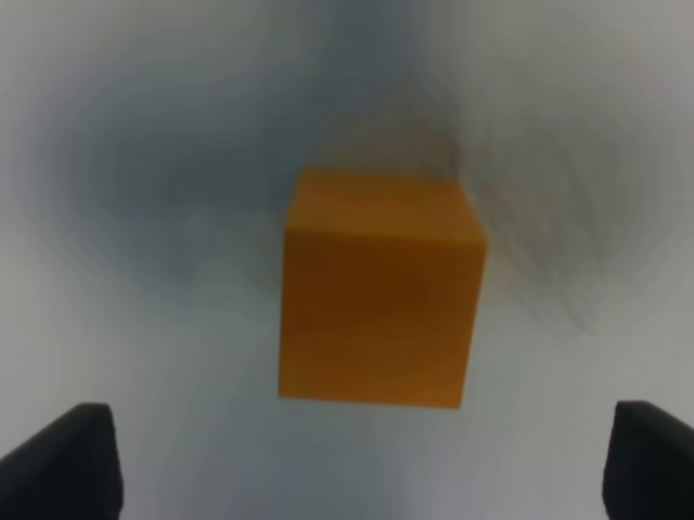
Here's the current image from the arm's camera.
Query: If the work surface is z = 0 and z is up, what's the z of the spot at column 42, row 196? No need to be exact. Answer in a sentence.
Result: Relative to the work surface, the height of the spot at column 42, row 196 is 0 mm.
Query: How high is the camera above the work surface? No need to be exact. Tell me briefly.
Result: The lens's height over the work surface is 169 mm.
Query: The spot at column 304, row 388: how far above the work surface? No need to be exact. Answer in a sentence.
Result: Relative to the work surface, the height of the spot at column 304, row 388 is 50 mm.
